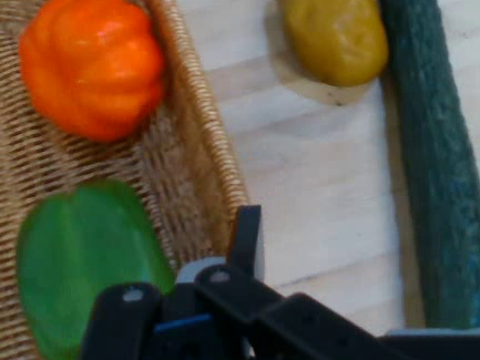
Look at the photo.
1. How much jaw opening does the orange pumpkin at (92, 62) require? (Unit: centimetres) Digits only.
7.6
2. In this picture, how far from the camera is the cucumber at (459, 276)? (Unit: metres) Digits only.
0.325
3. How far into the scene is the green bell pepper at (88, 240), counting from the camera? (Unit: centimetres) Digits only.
30.4
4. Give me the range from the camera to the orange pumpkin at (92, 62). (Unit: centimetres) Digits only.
34.1
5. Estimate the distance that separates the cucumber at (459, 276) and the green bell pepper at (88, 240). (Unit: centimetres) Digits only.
17.5
